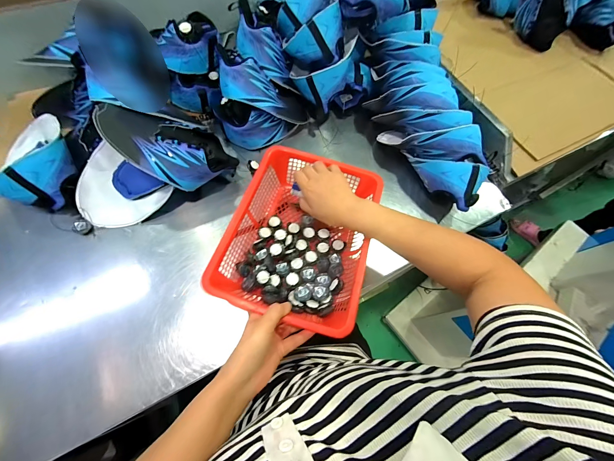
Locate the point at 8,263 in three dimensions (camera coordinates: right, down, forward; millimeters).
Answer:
(-518, 58, 457)

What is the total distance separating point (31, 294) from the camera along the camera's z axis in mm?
435

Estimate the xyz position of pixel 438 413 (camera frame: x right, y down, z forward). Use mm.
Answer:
(102, 142, 205)

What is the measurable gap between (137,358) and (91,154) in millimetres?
381

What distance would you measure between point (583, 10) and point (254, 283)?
4.072 ft

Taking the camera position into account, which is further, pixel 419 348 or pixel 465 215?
pixel 419 348

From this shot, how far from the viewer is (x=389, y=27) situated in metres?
0.57

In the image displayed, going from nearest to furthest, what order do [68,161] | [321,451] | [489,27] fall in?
[321,451], [68,161], [489,27]

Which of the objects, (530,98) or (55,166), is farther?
(530,98)

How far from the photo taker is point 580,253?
2.113ft

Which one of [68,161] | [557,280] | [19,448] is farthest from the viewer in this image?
[557,280]

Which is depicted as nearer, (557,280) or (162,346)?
(162,346)

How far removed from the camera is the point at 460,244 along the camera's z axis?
342 millimetres

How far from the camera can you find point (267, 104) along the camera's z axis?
20.86 inches

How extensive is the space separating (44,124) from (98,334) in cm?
43.5

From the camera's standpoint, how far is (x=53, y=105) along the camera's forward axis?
0.56 metres

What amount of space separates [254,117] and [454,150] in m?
0.41

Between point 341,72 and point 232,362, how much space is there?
1.844ft

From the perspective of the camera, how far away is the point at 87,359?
40.3 centimetres

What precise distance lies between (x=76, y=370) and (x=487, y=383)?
1.751 ft

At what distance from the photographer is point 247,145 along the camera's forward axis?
575mm

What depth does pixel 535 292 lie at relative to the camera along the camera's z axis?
293mm

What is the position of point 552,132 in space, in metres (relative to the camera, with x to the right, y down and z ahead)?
(0.824, -0.328, 0.882)
